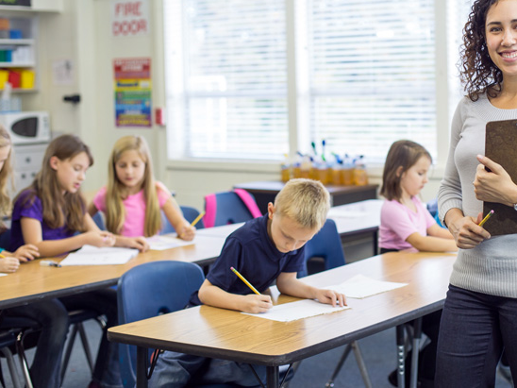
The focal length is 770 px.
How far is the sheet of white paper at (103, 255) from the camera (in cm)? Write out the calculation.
Endpoints: (67, 255), (137, 254)
Physical size: about 28.5 cm
Size in pixels = sqrt((137 - 67)^2 + (255 - 254)^2) = 70 px
Depth = focal length * physical size / size in pixels = 770 * 28.5 / 70 = 313.5 cm
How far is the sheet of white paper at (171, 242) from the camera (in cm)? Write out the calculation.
Endpoints: (147, 243), (192, 241)
Physical size: about 20.3 cm
Size in pixels = sqrt((192 - 147)^2 + (243 - 241)^2) = 45 px
Depth = focal length * physical size / size in pixels = 770 * 20.3 / 45 = 347.4 cm
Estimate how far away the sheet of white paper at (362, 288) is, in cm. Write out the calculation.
Endpoints: (328, 288), (407, 284)
Physical size: about 26.4 cm
Size in pixels = sqrt((407 - 328)^2 + (288 - 284)^2) = 79 px
Depth = focal length * physical size / size in pixels = 770 * 26.4 / 79 = 257.3 cm
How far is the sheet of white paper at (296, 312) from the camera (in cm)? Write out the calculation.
Endpoints: (243, 314), (348, 306)
Physical size: about 30.9 cm
Size in pixels = sqrt((348 - 243)^2 + (314 - 306)^2) = 105 px
Depth = focal length * physical size / size in pixels = 770 * 30.9 / 105 = 226.6 cm
